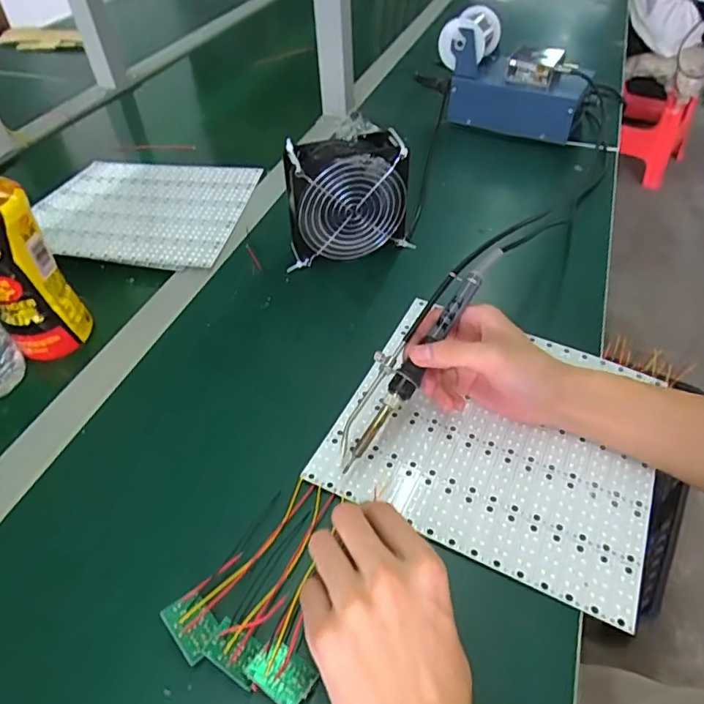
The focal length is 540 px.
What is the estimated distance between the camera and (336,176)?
51.3 centimetres

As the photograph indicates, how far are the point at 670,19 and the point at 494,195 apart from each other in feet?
6.040

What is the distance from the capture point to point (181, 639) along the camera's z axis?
0.319 metres

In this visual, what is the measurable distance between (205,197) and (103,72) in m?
0.483

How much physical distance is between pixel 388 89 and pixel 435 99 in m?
0.079

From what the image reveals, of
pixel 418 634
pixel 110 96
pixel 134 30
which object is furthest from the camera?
pixel 134 30

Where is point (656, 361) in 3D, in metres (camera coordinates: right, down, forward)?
(0.725, 0.022, 1.275)

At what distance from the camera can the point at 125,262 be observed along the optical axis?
0.587 metres

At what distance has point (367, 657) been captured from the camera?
264mm

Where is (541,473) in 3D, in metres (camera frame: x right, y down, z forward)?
(0.144, 0.093, 0.408)

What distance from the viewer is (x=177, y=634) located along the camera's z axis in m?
0.321

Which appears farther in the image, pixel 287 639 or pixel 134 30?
pixel 134 30

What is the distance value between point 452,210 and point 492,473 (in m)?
0.366

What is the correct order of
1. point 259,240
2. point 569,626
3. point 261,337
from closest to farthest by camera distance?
point 569,626, point 261,337, point 259,240

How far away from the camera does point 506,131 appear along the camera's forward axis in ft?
2.566

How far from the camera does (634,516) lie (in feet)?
1.266

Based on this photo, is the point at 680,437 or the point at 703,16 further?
the point at 703,16

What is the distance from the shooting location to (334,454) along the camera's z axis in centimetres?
41.5

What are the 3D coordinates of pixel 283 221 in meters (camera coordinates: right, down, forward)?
(-0.080, -0.153, 0.628)

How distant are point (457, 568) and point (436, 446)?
95mm

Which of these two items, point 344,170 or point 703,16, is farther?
point 703,16

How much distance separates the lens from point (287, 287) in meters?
0.555

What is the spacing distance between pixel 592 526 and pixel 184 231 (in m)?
0.519
